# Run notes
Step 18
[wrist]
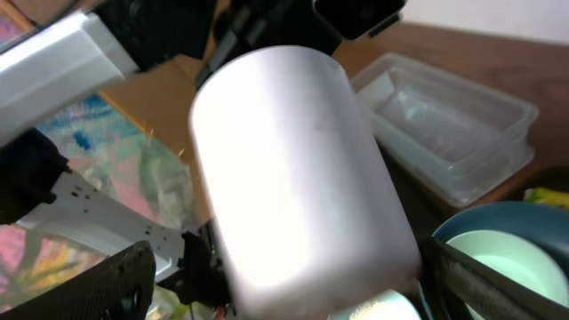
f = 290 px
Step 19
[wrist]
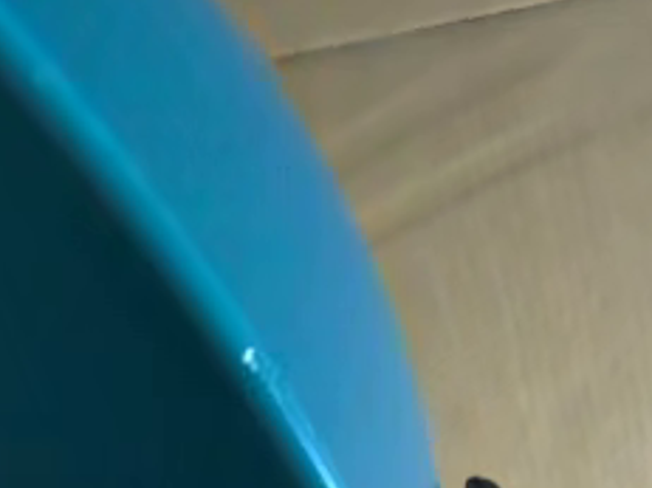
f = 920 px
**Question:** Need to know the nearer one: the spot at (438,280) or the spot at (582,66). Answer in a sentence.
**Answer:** The spot at (582,66) is in front.

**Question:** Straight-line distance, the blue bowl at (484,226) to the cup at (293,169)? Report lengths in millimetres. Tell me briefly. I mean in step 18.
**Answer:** About 377mm apart.

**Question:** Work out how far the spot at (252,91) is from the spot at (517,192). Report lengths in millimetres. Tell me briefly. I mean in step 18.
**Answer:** Somewhere around 447mm.

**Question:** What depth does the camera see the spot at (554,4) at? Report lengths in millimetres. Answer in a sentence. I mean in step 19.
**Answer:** It's about 324mm away.

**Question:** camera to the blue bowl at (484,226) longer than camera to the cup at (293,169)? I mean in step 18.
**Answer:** yes

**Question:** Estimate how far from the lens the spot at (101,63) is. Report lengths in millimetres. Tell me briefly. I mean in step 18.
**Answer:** Approximately 221mm.

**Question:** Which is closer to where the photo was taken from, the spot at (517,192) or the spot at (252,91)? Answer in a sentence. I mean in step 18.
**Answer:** The spot at (252,91) is in front.

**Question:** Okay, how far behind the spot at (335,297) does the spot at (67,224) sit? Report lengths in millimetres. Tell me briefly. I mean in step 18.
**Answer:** 243mm farther.

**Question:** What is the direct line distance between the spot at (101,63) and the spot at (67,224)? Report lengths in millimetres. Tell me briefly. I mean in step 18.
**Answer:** Around 209mm.

